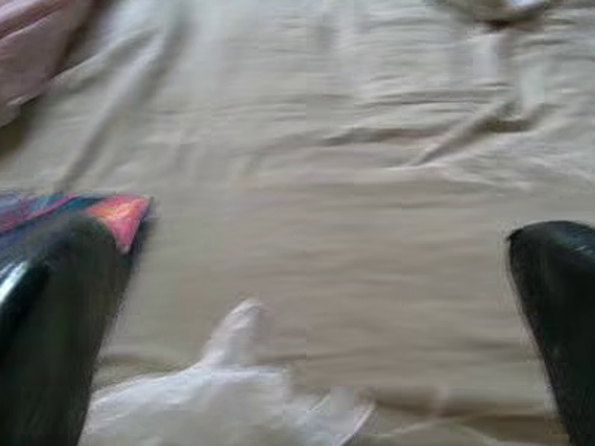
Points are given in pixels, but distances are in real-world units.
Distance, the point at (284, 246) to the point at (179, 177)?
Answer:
4.3 inches
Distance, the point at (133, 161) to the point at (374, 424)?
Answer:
11.1 inches
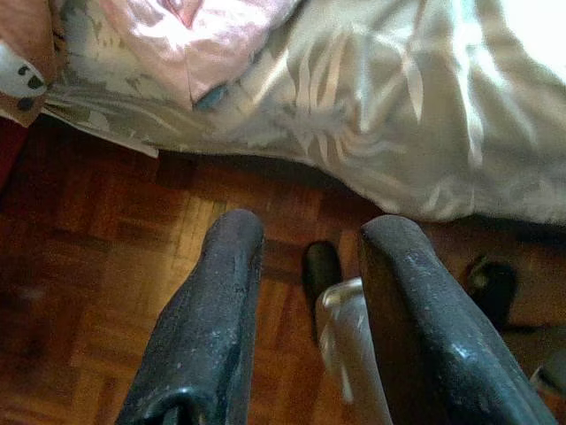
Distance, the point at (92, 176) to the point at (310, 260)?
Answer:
18.4 inches
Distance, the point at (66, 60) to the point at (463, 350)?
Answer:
14.3 inches
